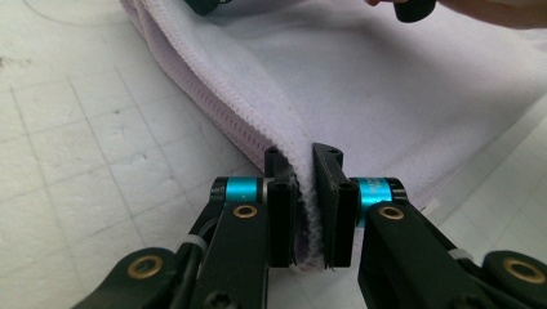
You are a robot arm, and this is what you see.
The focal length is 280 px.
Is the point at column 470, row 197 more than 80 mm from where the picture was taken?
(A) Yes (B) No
A
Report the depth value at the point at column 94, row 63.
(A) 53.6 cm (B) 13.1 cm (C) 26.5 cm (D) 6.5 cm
B
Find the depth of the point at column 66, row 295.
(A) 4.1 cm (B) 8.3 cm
B
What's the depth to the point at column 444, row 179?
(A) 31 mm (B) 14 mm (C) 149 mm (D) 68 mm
C
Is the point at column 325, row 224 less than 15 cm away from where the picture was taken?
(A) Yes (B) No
A
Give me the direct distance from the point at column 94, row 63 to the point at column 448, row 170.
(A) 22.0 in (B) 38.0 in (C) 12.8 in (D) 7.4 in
D
